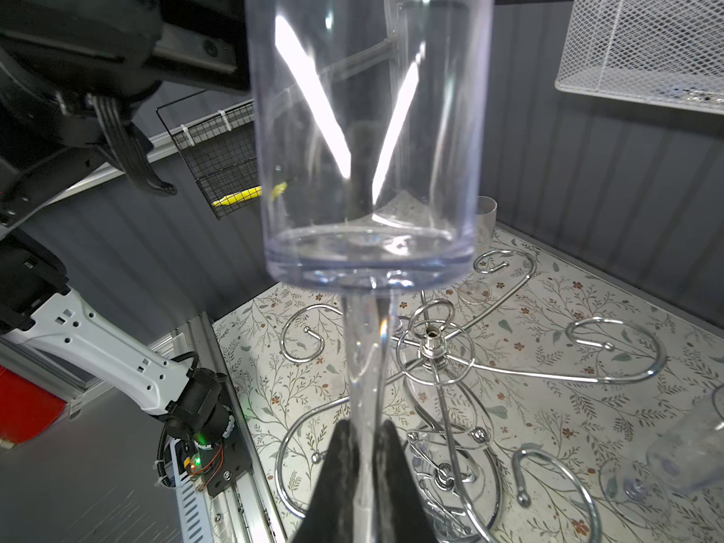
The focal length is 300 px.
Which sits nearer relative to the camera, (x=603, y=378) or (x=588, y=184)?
(x=603, y=378)

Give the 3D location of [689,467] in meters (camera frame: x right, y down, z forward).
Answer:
(0.305, 0.170, 0.282)

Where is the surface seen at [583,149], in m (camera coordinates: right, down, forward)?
(0.419, -0.216, 0.564)

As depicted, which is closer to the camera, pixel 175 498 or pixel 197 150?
pixel 175 498

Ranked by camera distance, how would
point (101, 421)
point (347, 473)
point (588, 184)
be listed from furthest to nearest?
point (101, 421), point (588, 184), point (347, 473)

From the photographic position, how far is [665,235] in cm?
52.3

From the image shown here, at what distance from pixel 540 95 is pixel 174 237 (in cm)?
79.8

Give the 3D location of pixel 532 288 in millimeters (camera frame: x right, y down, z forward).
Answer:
(359, 33, 634)

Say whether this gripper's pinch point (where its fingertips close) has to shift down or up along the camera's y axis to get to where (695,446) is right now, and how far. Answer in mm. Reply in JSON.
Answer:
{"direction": "down", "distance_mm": 93}

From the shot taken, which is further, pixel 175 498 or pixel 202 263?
pixel 202 263

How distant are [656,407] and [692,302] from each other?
22.7 cm

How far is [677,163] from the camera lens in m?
0.46

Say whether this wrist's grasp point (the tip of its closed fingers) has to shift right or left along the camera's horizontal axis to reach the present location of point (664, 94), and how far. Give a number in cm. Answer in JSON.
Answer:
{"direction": "right", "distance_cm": 35.3}

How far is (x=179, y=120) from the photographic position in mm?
562

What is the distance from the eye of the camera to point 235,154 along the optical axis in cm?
63.2

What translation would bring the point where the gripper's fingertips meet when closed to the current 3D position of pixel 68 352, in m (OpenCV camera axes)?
(-0.338, 0.039, 0.262)

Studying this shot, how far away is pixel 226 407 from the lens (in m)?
0.56

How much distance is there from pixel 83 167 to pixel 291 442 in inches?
18.48

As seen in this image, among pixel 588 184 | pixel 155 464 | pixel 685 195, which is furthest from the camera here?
pixel 588 184

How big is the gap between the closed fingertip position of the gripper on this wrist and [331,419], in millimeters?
485

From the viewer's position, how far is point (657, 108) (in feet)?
1.49

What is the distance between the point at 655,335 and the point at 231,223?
865mm

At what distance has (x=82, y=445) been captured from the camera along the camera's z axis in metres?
0.60

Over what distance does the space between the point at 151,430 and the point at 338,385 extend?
36.4 cm

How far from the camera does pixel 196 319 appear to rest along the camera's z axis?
2.539 feet

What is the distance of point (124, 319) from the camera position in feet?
2.27

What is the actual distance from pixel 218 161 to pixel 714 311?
95.2 centimetres
